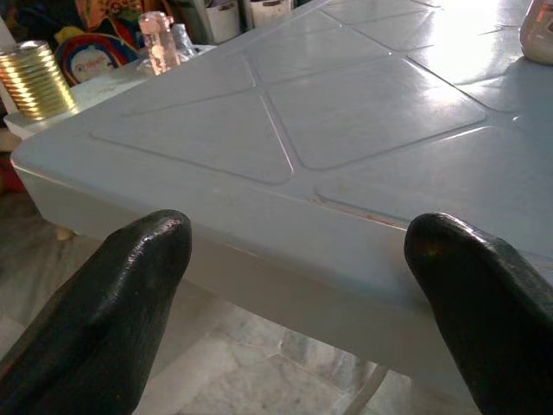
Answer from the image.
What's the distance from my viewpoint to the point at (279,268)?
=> 11.5 centimetres
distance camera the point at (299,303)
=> 11.7 centimetres
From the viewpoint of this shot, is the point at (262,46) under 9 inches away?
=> no
